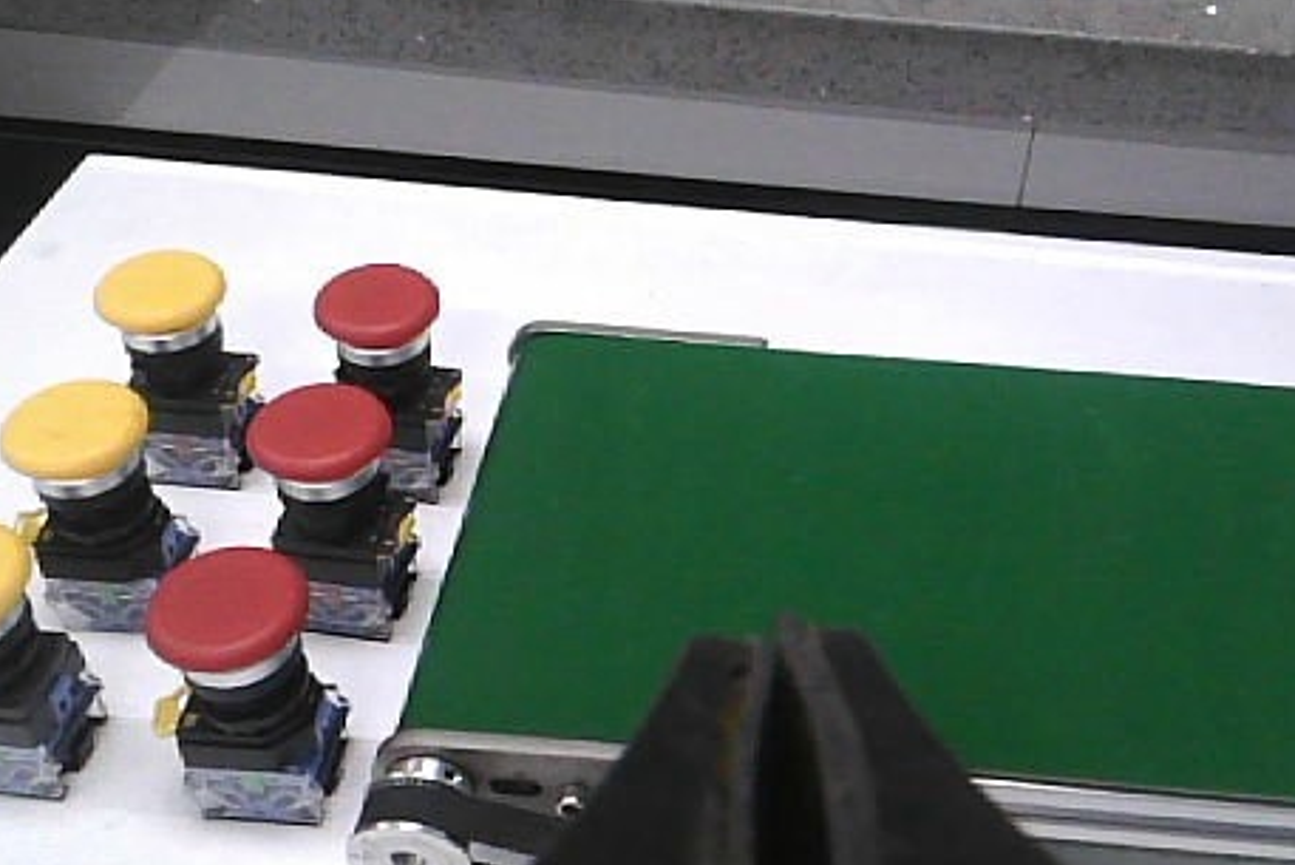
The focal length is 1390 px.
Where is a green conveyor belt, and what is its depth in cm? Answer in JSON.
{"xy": [1154, 582], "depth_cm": 36.6}
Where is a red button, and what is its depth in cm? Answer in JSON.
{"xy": [230, 608], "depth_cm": 34.0}
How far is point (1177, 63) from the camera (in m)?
0.543
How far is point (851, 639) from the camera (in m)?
0.114
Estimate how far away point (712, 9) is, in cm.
54.8
